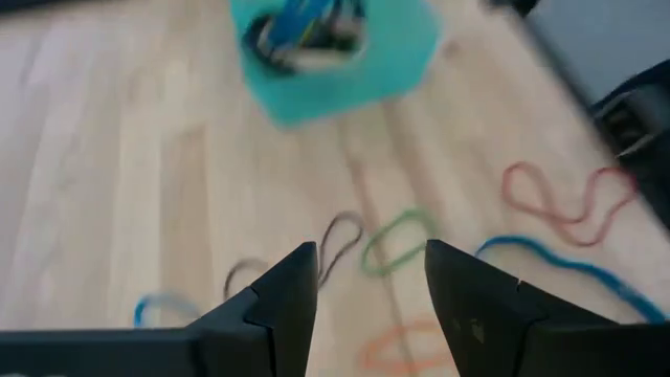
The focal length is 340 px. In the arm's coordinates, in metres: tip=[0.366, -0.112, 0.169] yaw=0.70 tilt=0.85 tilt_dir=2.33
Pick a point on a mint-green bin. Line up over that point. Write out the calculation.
Mint-green bin: pixel (300, 97)
Going straight down, the gripper lands at: (365, 323)
Offset right in the picture ≈ -0.054 m
Offset up in the picture ≈ 0.194 m
Picture right, in the arm's axes = (cos(yaw), sin(yaw)) = (cos(0.70), sin(0.70)) = (0.765, 0.644)
Picture up, in the arm's axes = (-sin(yaw), cos(yaw)) = (-0.644, 0.765)
Move = offset right × picture right + offset up × picture up = -0.054 × (0.765, 0.644) + 0.194 × (-0.644, 0.765) = (-0.166, 0.114) m
Target = tip + move = (0.366, -0.112) + (-0.166, 0.114) = (0.200, 0.002) m
Length of the move = √((-0.166)² + 0.114²) = 0.201 m
Lined up before the move (within 0.02 m)? 0.201 ≥ 0.02, so no
